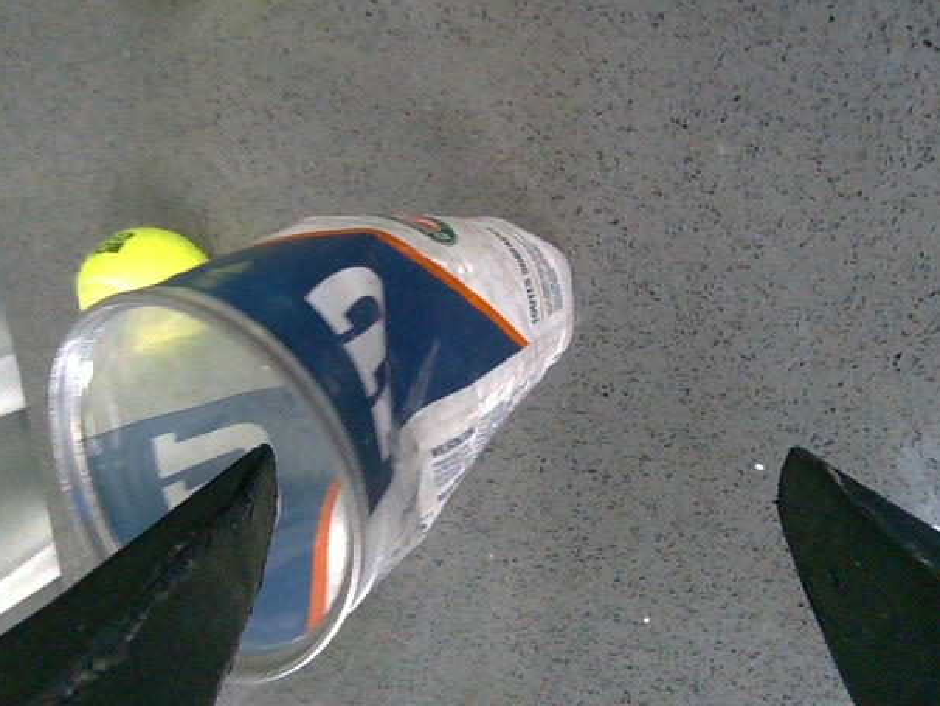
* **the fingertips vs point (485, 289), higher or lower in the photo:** Lower.
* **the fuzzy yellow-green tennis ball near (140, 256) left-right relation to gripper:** Left.
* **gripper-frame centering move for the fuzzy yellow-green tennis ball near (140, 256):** Left: 17.3 cm, down: 4.9 cm.
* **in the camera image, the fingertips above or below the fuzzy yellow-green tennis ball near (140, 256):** Below.
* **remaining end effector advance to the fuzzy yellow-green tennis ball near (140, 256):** 21.4 cm.
